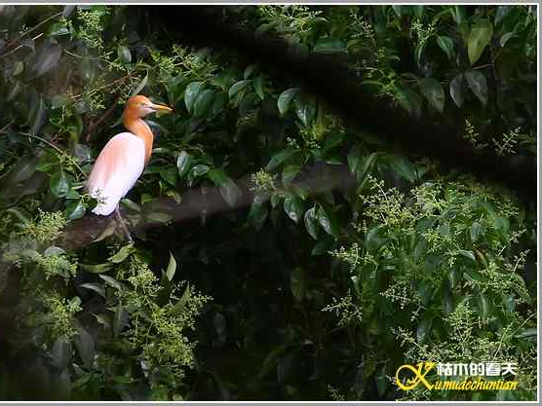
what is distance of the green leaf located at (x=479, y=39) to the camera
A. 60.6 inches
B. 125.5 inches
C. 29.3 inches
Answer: B
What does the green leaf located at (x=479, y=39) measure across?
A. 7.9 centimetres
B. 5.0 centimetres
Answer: B
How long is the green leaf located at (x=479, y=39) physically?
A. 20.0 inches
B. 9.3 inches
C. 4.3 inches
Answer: C
